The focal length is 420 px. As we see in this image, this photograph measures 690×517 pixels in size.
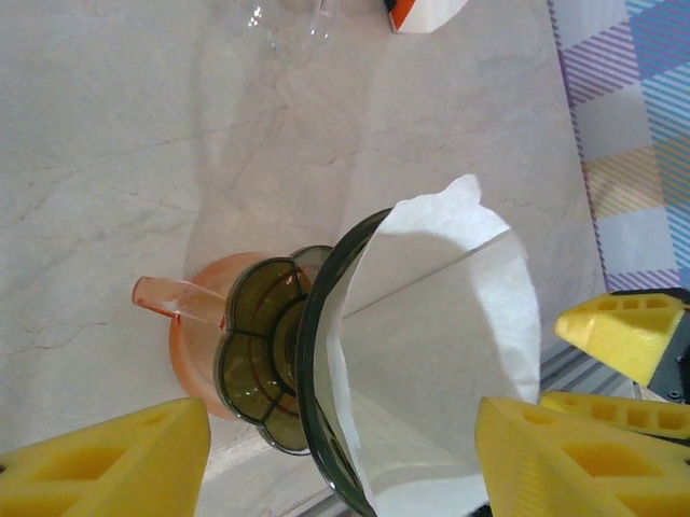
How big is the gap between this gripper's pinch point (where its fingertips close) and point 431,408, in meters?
0.07

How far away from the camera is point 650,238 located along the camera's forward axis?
595mm

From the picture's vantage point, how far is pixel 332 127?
341 mm

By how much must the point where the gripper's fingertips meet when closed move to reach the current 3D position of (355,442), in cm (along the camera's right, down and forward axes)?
(0.4, 1.6, 2.6)

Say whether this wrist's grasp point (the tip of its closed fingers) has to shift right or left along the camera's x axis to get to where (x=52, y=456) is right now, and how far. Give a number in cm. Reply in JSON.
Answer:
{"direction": "left", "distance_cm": 4.6}

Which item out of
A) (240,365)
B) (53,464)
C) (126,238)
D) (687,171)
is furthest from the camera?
(687,171)

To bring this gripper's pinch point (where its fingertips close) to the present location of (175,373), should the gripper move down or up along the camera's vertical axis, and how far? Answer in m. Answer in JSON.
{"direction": "down", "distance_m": 0.032}

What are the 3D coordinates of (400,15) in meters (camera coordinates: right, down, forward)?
(0.056, -0.222, 0.381)

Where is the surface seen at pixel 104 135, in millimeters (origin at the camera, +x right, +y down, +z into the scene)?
(-135, -72, 241)

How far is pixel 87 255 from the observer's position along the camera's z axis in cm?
22.9

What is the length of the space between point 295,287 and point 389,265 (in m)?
0.06

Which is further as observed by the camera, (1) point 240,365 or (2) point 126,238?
(2) point 126,238

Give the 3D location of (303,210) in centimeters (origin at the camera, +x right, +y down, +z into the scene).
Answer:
(-2.6, -3.7, 31.5)

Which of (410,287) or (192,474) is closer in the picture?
(192,474)

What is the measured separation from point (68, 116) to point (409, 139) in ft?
0.89

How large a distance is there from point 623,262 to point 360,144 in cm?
49.9

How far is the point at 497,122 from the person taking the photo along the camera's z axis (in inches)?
19.15

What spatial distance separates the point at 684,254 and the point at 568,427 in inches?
25.86

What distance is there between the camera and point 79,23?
239 mm

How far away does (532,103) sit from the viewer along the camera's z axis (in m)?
0.54

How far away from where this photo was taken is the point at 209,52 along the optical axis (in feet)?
0.93

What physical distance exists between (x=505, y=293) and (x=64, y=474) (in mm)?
142

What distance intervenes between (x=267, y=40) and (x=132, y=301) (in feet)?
0.69

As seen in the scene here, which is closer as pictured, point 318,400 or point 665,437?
point 318,400

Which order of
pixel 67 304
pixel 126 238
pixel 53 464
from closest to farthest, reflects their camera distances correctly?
pixel 53 464
pixel 67 304
pixel 126 238

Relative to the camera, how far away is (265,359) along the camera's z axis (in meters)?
0.18

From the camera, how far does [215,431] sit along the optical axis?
258 millimetres
